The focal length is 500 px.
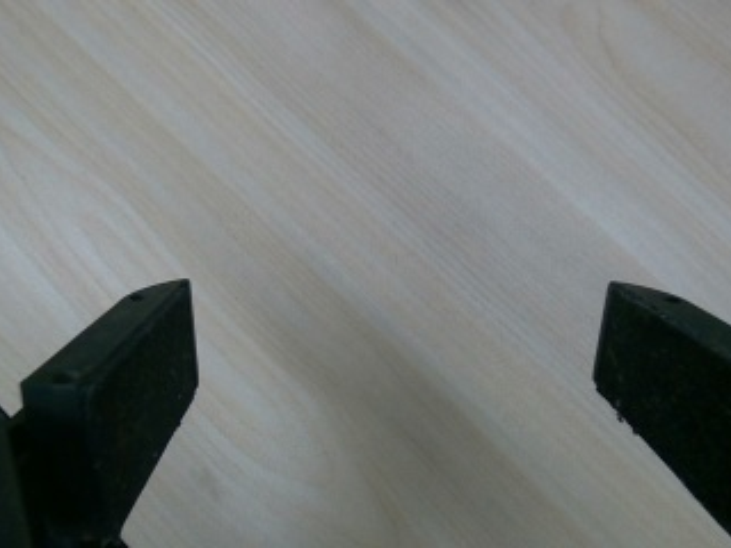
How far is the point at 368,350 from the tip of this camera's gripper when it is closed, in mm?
59

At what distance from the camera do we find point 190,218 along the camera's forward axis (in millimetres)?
174

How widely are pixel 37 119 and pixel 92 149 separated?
0.025m

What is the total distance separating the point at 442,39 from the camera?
18.6cm

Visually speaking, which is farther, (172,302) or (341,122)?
(341,122)

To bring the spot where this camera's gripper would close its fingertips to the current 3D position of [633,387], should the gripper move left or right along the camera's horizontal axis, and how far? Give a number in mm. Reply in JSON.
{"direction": "right", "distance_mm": 42}

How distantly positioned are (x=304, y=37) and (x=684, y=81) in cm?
14.2

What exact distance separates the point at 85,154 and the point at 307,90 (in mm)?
84

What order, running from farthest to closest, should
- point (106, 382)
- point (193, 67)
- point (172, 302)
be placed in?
point (193, 67), point (172, 302), point (106, 382)

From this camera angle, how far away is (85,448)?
0.202 feet

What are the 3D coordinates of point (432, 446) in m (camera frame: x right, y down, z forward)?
(0.022, 0.057, 0.165)

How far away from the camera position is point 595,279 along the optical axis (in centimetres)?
17.5

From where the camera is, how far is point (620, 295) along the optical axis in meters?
0.093

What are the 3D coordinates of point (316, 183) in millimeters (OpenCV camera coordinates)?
(-18, -32, 177)

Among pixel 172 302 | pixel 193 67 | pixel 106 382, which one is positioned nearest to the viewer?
pixel 106 382

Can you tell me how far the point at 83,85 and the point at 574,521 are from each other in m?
0.231

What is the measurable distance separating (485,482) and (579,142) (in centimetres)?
12.4

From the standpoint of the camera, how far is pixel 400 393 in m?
0.167

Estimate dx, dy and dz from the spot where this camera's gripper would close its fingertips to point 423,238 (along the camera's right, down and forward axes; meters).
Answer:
(0.014, -0.019, 0.062)

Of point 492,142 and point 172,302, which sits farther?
point 492,142

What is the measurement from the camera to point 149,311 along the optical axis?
81mm

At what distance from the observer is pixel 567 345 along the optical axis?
0.171m

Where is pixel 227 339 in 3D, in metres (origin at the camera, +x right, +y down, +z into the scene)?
(-0.047, 0.022, 0.168)

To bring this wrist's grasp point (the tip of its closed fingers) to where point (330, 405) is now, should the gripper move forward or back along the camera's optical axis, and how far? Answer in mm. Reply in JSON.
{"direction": "forward", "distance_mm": 53}

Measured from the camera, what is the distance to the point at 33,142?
0.178 m

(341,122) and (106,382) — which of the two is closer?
(106,382)

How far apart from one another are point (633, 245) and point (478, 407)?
0.080 m
